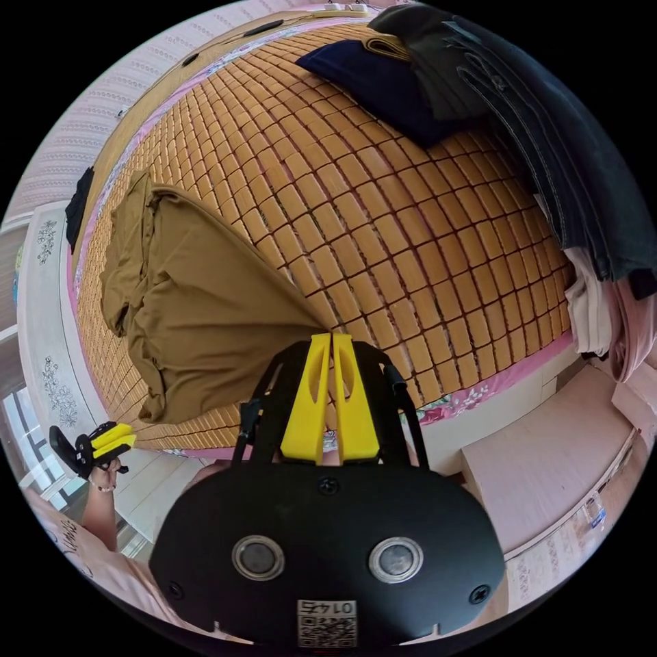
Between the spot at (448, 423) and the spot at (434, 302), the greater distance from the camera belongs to the spot at (448, 423).
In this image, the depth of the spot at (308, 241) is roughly 0.180m.
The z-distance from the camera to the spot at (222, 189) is 0.185m.
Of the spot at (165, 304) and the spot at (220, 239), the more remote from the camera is the spot at (165, 304).
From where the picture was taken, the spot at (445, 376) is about 0.182m away.
